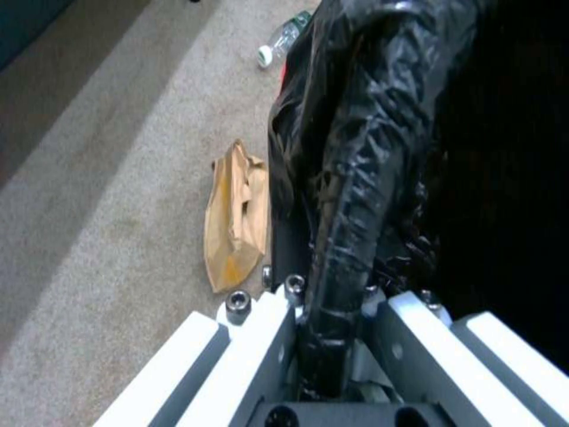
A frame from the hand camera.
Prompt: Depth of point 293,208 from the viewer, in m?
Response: Roughly 0.139 metres from the viewpoint.

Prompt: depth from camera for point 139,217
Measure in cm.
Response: Its depth is about 46.1 centimetres.

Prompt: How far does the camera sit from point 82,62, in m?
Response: Its depth is about 0.581 metres.

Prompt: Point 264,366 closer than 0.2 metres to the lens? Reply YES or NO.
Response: YES

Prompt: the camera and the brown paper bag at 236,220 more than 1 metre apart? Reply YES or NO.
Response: NO

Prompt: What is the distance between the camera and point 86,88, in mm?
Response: About 556 millimetres from the camera.

